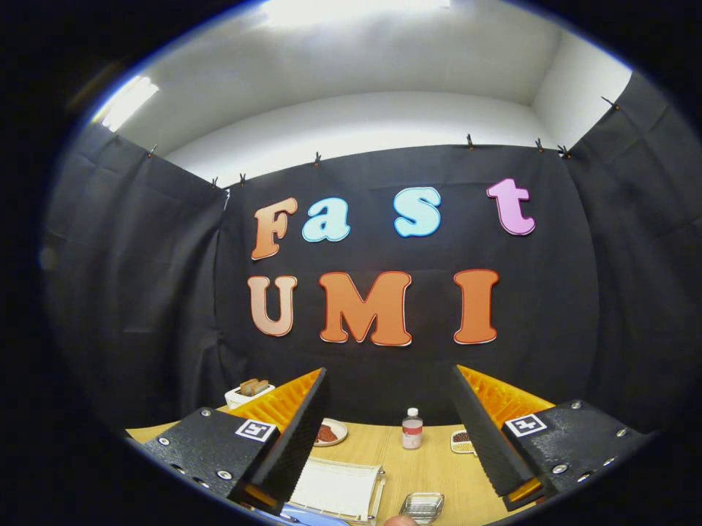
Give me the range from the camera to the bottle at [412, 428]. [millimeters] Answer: 459 mm.
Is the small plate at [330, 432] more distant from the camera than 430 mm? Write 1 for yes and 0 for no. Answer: 1
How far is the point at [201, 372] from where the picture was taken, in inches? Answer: 37 in.
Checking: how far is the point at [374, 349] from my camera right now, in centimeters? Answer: 77 cm.
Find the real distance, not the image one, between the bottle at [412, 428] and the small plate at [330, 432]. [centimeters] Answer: 30 cm.
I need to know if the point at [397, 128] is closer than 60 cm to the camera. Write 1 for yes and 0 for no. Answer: 0
